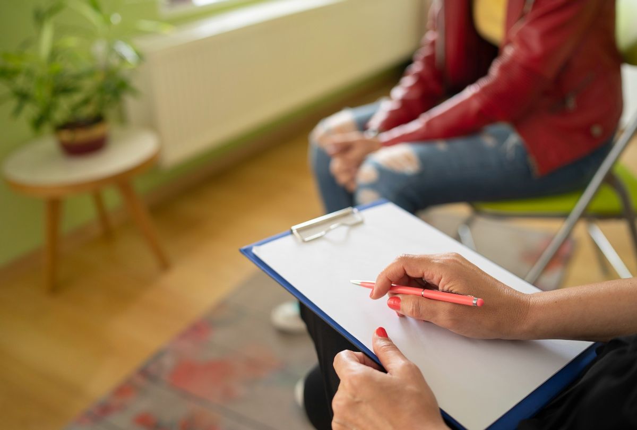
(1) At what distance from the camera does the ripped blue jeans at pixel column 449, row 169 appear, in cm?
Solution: Roughly 139.2 centimetres.
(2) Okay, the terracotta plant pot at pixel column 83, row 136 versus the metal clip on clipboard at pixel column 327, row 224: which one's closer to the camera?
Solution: Closer: the metal clip on clipboard
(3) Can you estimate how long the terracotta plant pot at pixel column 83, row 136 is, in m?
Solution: Approximately 0.116 metres.
